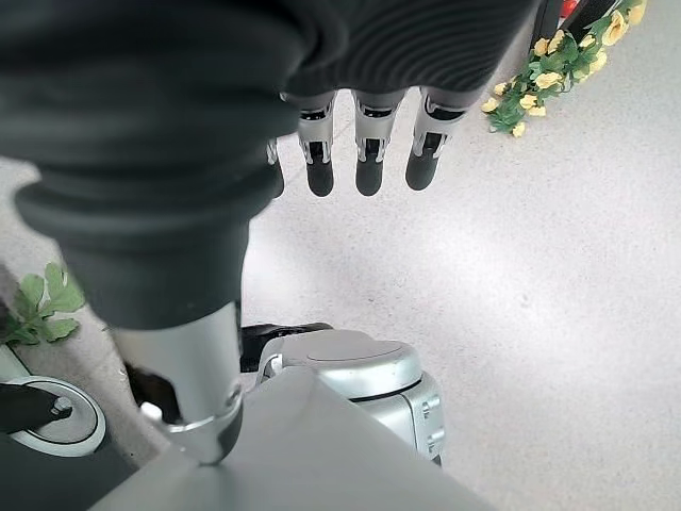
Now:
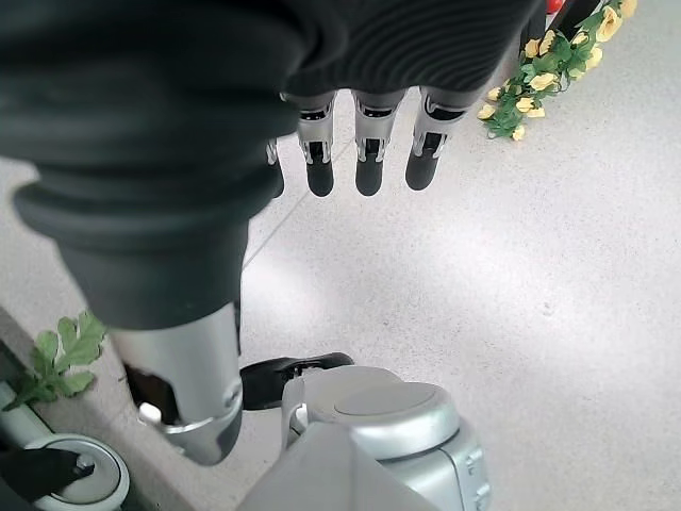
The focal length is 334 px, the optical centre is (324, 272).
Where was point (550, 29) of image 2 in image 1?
[560, 29]
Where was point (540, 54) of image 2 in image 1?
[548, 53]
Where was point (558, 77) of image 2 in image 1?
[562, 77]
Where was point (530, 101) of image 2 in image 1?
[533, 99]
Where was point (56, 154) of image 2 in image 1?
on the gripper
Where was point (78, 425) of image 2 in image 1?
[57, 371]
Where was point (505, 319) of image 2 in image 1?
[485, 307]
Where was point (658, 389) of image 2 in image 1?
[621, 385]
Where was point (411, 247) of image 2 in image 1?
[403, 229]
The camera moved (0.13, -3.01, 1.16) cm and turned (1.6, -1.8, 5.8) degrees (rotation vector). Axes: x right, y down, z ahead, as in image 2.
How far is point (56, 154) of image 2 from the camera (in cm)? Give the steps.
Same point in image 1: it moves with the camera, so can't triangulate
Depth by eye ≈ 4.6 cm
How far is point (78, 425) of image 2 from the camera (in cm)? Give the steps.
Same point in image 1: (57, 371)
Lens distortion: small
With the camera's turn undone = (57, 371) rotated by (-1.6, 1.8, -5.8) degrees = (83, 404)
Shift in y = 404 − 425 = -21 px
Pixels from centre = 404 − 272 = 132 px
Depth = (focal length × move down − pixels from centre × move ahead) / shift = (334 × (-3.01) − 132 × 1.16) / (-21) = (-1005.34 − 153.12) / (-21) = -1158.46 / (-21) = 55.2 cm
